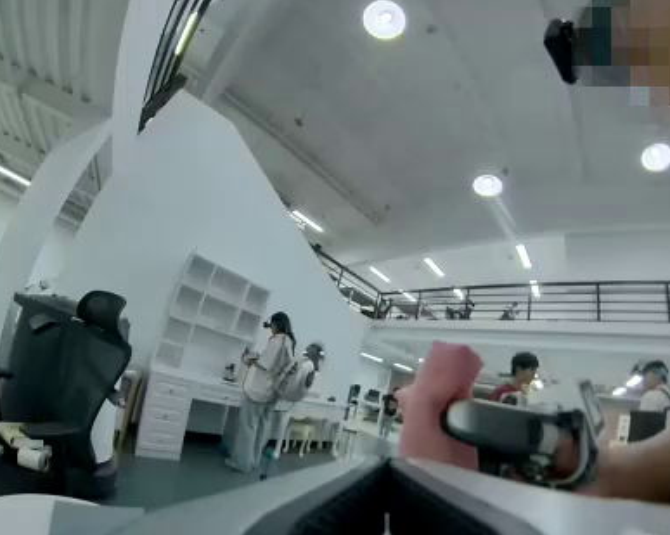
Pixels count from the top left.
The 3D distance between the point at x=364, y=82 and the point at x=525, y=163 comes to 372.8 cm.
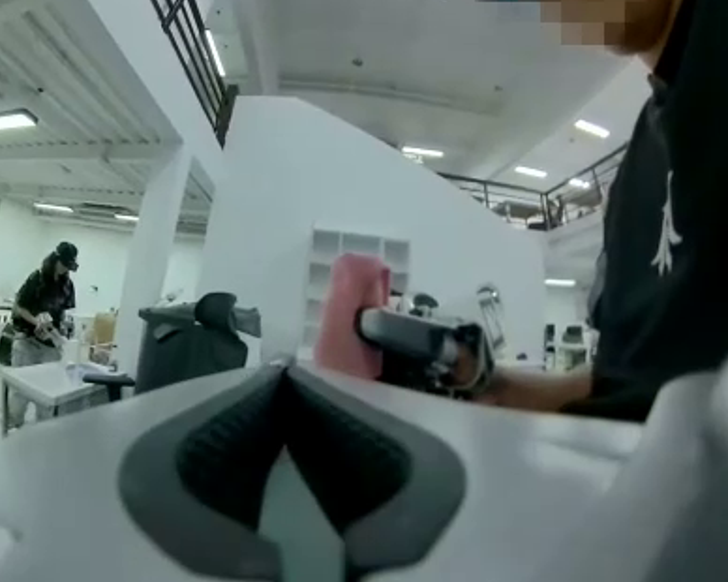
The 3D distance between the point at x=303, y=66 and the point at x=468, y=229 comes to 487.4 cm.
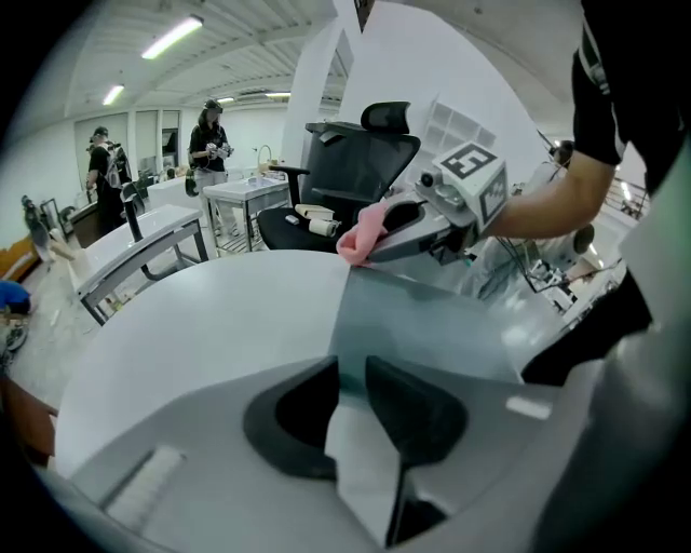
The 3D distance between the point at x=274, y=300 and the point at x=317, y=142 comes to 142.8 cm.
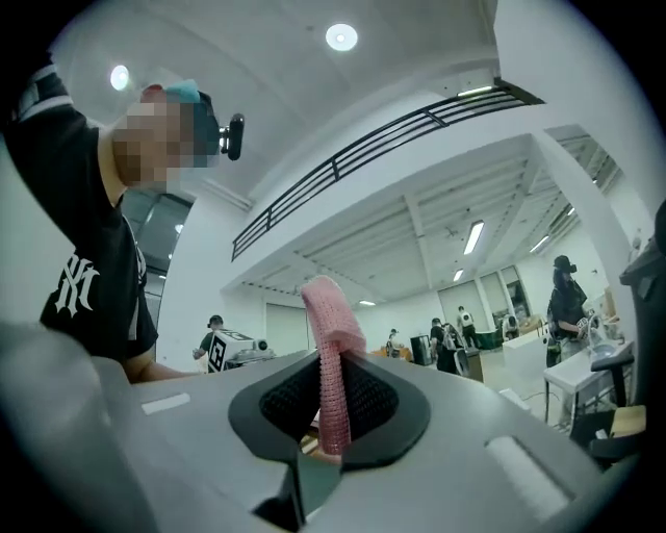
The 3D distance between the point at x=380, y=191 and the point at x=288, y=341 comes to 457.0 cm.
